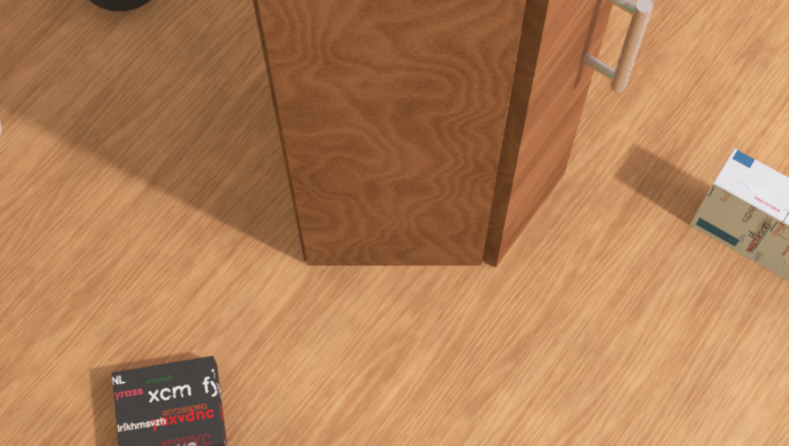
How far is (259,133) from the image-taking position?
3.883ft

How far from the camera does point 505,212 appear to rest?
39.94 inches

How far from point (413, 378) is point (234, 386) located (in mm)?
152

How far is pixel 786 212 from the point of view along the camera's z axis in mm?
1051

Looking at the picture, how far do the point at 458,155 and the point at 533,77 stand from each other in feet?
0.422

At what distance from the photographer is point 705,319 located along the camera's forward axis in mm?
1115

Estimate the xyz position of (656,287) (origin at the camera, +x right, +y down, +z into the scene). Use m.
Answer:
(0.228, 0.056, 1.126)

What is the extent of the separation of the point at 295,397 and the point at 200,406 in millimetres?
81

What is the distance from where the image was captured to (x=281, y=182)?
3.822 feet

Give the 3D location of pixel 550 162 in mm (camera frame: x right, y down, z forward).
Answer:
(127, -50, 1055)

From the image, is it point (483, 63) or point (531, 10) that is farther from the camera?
point (483, 63)

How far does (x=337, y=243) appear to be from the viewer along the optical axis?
1.086 meters

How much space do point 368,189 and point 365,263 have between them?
6.38 inches

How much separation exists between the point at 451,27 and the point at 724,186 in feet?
1.285

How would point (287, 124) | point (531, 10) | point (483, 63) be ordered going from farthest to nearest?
1. point (287, 124)
2. point (483, 63)
3. point (531, 10)

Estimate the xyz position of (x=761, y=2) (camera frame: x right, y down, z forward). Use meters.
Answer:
(0.349, -0.210, 1.233)

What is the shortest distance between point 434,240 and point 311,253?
109 mm

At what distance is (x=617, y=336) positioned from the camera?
1.109 metres

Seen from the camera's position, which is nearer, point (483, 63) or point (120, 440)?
point (483, 63)

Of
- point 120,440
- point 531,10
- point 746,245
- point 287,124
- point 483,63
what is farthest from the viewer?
point 746,245

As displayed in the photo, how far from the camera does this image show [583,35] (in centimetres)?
87.2

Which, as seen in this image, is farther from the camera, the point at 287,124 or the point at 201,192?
the point at 201,192

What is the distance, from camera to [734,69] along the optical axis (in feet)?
3.958
